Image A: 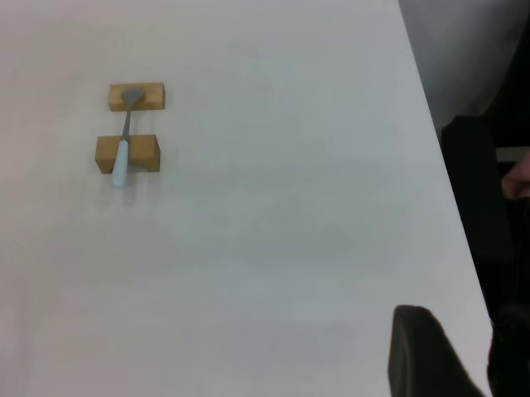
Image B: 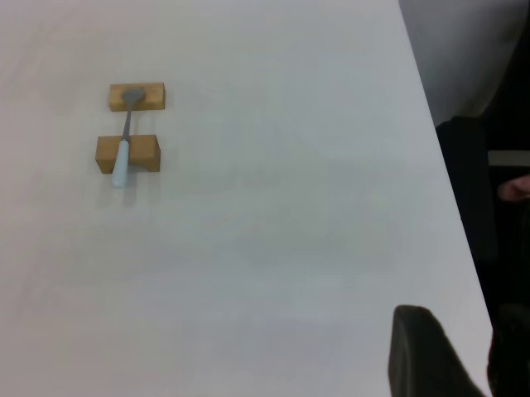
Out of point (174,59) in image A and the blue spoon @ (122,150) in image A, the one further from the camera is point (174,59) in image A.
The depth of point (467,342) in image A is 473mm.
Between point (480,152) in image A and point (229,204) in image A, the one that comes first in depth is point (229,204) in image A.
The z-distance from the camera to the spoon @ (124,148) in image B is 511mm.
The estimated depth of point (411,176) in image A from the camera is 559mm.
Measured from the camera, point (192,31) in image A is 652mm away.
